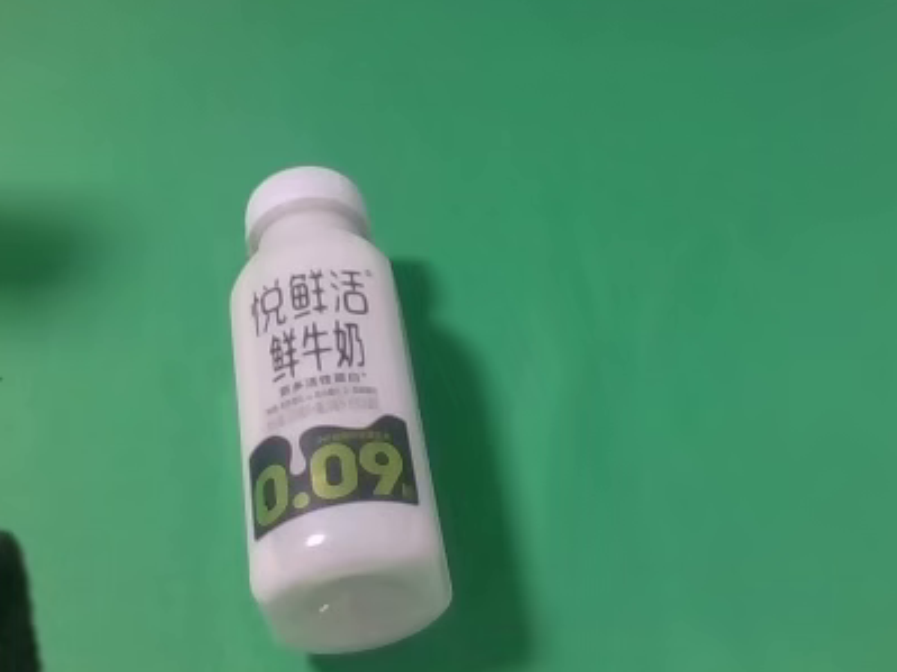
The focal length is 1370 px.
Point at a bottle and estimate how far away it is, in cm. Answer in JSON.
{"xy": [336, 412], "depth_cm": 37.1}
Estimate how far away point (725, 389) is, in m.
0.450
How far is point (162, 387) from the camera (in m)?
0.452
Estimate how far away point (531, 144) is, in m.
0.533
